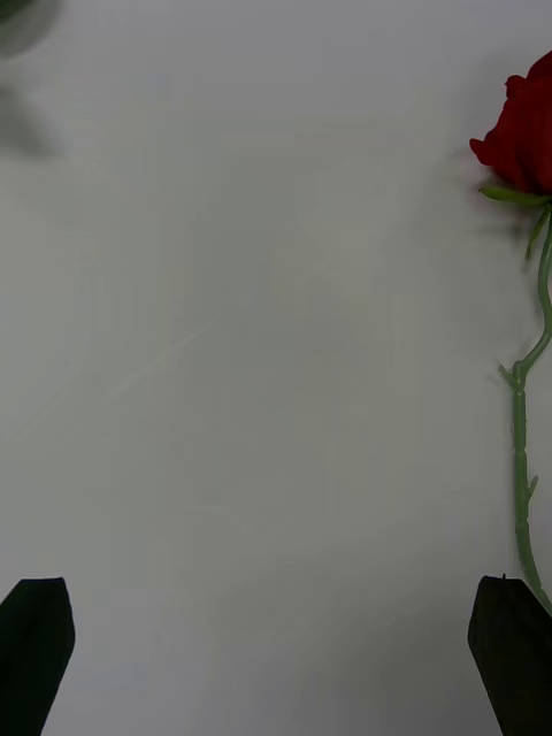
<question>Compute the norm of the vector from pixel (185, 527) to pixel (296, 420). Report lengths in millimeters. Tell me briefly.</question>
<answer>As the crow flies, pixel (185, 527) to pixel (296, 420) is 74 mm.</answer>
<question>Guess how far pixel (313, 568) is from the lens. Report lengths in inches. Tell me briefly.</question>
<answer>Pixel (313, 568) sits 8.5 in from the camera.</answer>
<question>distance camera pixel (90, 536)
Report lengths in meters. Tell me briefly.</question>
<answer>The z-distance from the camera to pixel (90, 536) is 0.215 m.</answer>
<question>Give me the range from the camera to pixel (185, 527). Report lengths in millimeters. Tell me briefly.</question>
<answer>The distance from the camera to pixel (185, 527) is 217 mm.</answer>
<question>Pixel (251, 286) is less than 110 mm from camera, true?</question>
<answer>no</answer>
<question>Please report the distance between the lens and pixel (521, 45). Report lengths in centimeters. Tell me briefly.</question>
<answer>In camera coordinates, pixel (521, 45) has a depth of 25.0 cm.</answer>
